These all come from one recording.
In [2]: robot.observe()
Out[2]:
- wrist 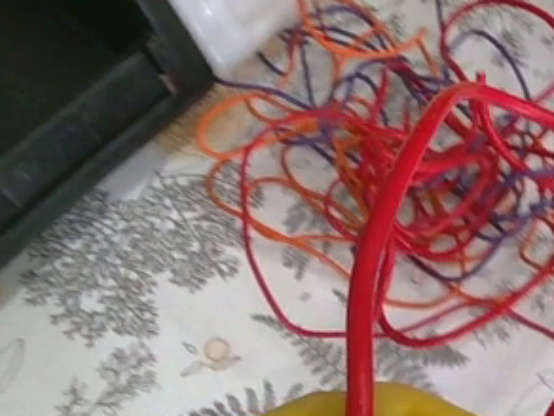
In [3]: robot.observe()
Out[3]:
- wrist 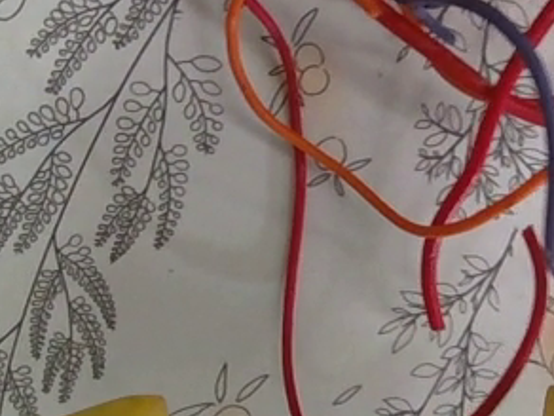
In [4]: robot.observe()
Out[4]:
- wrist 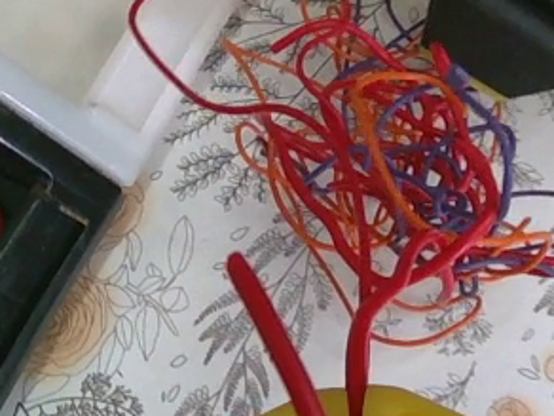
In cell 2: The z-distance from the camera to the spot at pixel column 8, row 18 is 29.2 centimetres.
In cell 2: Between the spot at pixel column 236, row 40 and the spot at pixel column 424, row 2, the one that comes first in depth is the spot at pixel column 236, row 40.
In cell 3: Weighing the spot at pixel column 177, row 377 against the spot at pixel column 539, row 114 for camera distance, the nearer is the spot at pixel column 539, row 114.
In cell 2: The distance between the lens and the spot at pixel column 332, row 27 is 29.0 centimetres.
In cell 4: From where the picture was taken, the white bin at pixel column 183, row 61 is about 24.7 centimetres away.
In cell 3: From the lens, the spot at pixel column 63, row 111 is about 12.5 centimetres away.
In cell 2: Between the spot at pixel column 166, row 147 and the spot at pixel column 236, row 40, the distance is 5.0 centimetres.
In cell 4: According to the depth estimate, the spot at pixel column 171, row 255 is 26.4 centimetres from the camera.
